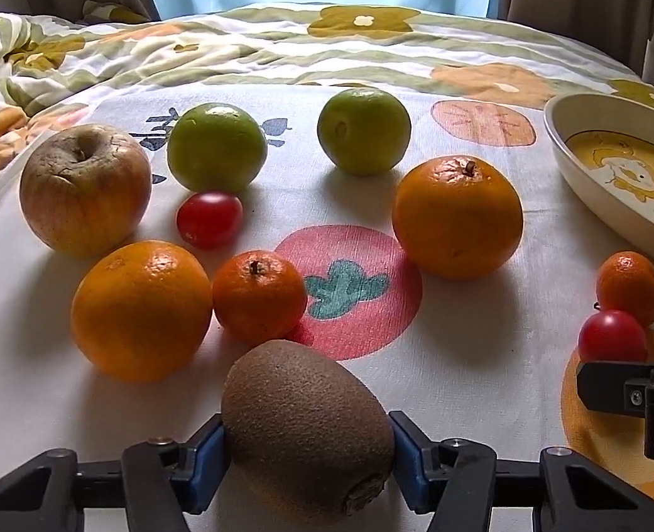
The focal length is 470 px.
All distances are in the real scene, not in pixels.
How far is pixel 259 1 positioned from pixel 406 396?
63.90 inches

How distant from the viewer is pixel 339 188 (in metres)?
0.266

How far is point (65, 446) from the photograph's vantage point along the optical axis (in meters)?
0.154

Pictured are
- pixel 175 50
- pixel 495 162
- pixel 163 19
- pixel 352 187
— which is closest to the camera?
pixel 352 187

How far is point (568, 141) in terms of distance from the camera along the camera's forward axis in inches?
11.78

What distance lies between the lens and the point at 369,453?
11.7cm

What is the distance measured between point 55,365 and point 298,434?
132 millimetres

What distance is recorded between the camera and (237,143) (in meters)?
0.242

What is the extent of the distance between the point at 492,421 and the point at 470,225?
80 millimetres

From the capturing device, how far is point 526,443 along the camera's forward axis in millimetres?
155

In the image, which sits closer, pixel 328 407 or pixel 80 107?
pixel 328 407

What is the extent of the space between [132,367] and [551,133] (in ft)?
0.836

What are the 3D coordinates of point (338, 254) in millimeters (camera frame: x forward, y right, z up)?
(228, 6, 5)

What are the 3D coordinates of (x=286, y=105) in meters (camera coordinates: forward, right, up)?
(0.349, -0.031, 0.125)

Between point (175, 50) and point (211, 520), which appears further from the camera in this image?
point (175, 50)

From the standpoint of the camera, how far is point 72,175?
19.3 cm

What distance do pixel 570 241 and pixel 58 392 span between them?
0.266 meters

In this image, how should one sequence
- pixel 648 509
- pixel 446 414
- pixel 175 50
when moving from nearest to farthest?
pixel 648 509
pixel 446 414
pixel 175 50

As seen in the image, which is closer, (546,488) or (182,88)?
(546,488)

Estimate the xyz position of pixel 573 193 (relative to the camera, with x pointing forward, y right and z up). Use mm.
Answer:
(267, 156, 49)

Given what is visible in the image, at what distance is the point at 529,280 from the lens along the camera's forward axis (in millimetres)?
214

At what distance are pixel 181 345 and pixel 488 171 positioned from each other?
14.8 cm

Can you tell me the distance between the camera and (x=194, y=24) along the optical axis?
108.9cm
